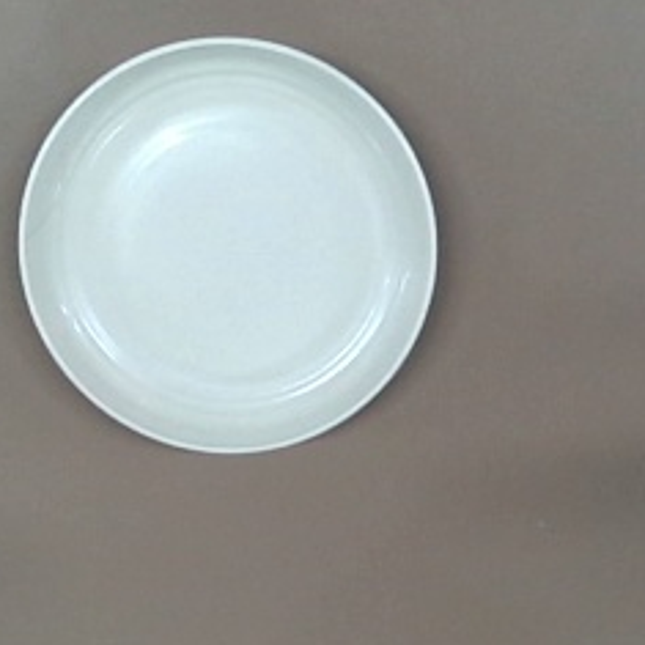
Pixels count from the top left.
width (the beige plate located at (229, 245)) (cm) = 20
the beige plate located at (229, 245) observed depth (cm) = 52
